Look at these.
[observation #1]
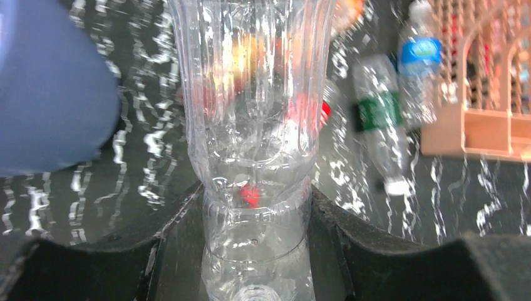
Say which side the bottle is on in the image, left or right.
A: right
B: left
A: right
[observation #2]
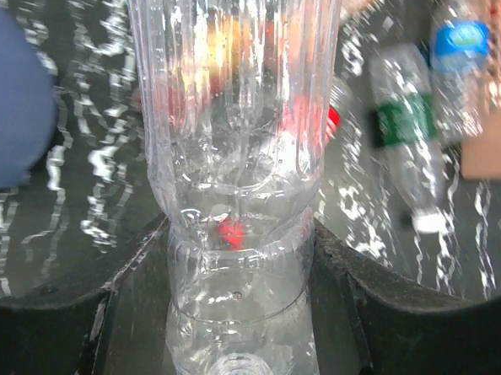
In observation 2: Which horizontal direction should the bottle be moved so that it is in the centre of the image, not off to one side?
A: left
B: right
A: left
